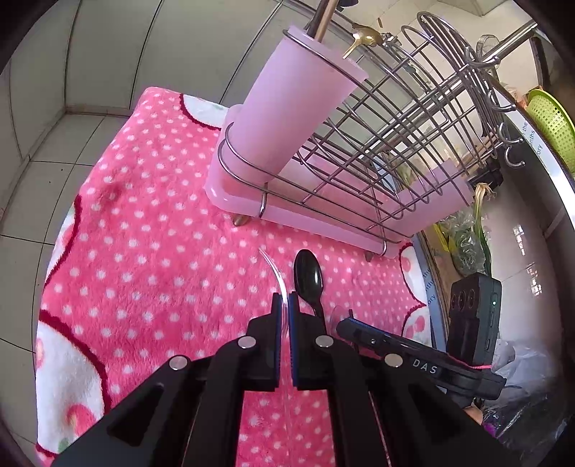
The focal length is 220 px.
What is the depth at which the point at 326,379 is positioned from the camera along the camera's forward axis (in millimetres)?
67

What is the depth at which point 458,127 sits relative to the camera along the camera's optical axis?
0.626 metres

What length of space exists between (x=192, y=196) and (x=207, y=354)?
0.138 m

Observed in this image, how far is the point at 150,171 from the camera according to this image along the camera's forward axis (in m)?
0.171

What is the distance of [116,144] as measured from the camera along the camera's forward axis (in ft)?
0.506

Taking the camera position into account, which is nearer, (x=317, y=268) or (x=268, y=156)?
(x=268, y=156)

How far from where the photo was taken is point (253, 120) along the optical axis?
0.136 metres

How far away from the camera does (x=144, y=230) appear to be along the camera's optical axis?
0.152m

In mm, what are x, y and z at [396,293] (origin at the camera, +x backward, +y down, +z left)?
(-302, 76, -169)

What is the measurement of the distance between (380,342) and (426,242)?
1.153 ft

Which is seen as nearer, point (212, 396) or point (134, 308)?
point (212, 396)

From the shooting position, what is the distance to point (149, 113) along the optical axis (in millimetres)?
186

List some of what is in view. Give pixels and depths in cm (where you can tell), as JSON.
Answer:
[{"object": "pink dotted blanket", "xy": [144, 233], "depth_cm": 15.1}, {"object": "tall pink cup", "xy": [298, 107], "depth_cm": 12.1}, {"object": "wire dish rack", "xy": [413, 125]}]

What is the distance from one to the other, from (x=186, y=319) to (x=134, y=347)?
4.6 centimetres

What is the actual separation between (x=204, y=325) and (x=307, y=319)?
3.60 inches

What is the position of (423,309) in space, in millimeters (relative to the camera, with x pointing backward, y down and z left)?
(-317, 114, -236)

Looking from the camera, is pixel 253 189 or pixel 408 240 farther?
pixel 408 240

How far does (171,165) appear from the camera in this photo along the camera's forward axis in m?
0.187
